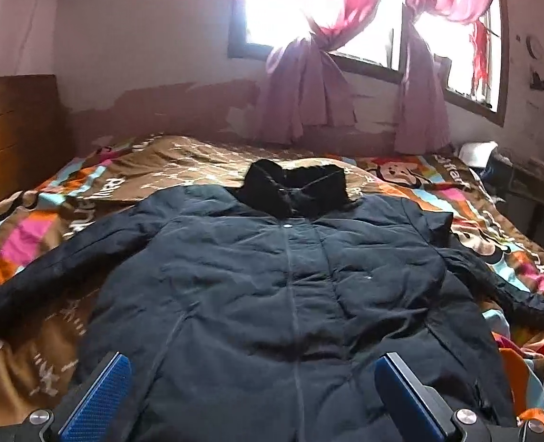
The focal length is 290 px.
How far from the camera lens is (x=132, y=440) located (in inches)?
6.10

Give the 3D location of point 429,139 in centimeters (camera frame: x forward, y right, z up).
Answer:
(135.6, 82.3, 46.0)

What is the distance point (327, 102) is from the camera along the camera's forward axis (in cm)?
128.1

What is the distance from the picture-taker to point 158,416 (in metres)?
0.17

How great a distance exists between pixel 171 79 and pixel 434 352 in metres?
1.42

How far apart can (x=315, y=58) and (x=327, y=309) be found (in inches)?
48.30

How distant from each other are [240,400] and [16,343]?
304 mm

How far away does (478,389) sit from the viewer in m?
0.21

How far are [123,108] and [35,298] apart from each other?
48.79 inches

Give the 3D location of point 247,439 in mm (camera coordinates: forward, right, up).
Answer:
(172, -16, -159)

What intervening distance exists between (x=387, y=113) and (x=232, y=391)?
1.50 m

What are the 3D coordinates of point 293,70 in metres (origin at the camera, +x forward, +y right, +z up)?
(1.201, 0.103, 0.681)

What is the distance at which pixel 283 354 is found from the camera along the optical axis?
0.915 ft

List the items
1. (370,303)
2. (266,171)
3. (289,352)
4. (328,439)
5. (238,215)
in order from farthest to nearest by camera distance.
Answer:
1. (266,171)
2. (238,215)
3. (370,303)
4. (289,352)
5. (328,439)

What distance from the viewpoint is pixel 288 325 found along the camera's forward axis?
316mm

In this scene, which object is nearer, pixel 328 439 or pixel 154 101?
pixel 328 439

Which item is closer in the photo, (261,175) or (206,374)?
(206,374)

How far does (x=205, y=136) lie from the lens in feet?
4.46

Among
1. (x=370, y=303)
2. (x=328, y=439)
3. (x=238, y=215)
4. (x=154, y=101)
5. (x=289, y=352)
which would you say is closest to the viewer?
(x=328, y=439)

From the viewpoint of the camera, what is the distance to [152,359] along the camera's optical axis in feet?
0.74

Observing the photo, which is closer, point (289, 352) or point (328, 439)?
point (328, 439)

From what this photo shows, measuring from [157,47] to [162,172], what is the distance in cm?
82.6

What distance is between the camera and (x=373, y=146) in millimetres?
1424
